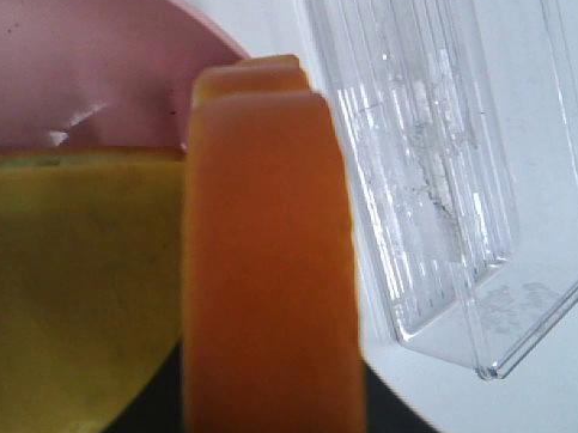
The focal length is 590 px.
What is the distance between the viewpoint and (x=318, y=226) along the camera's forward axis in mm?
66

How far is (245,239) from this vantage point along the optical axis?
2.54 inches

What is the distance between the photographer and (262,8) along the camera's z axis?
23.9 centimetres

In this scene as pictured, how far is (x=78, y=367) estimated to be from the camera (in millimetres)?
145

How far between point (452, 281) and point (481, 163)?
124 mm

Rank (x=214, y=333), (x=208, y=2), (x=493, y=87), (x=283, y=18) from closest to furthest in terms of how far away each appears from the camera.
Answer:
(x=214, y=333), (x=208, y=2), (x=283, y=18), (x=493, y=87)

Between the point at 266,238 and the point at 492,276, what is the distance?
30.7cm

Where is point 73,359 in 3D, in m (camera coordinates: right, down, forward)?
(-0.053, 0.035, 0.145)

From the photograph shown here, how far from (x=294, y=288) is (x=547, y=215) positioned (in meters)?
0.336

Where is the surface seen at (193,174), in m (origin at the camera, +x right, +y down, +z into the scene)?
(-0.011, -0.005, 0.067)

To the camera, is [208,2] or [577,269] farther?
[577,269]

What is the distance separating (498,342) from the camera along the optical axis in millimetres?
277

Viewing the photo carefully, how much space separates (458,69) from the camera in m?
0.336

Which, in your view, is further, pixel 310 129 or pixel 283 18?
pixel 283 18

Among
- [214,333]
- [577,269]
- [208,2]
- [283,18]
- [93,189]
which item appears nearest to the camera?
[214,333]

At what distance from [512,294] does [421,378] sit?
6.7 cm

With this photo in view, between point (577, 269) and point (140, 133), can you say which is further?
point (577, 269)

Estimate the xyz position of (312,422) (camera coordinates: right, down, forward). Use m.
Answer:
(0.003, 0.022, 0.064)

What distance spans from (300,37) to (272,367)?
0.212m

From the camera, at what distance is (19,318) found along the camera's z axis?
0.137 metres

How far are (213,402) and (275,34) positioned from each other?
0.203m

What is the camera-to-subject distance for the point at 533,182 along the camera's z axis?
1.204ft

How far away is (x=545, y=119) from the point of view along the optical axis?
339 mm
